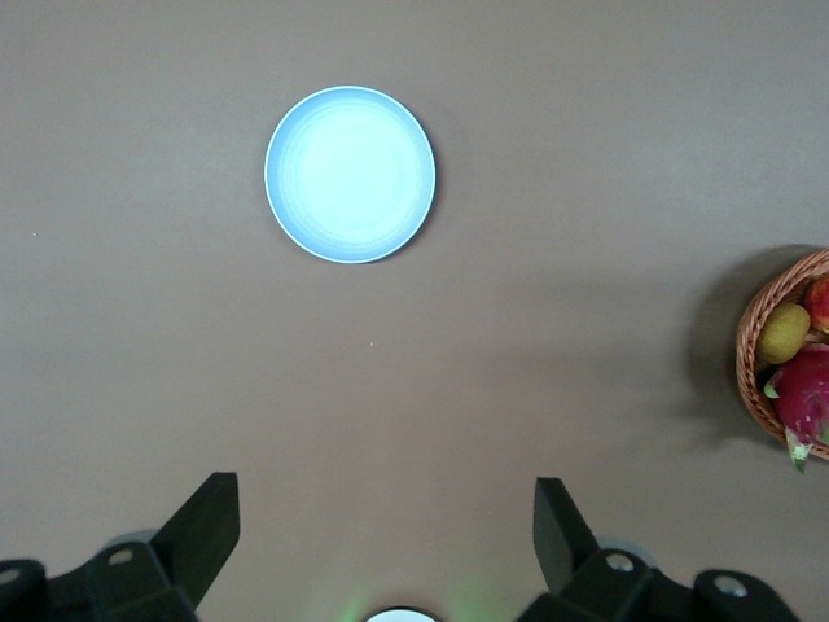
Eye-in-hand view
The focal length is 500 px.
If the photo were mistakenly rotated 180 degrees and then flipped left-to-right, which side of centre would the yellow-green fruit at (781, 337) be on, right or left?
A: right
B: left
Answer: A
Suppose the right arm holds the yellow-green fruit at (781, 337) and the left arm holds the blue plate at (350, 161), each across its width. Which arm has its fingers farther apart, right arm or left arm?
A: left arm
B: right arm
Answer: A
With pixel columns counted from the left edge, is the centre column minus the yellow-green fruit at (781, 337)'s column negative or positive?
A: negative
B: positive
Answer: A
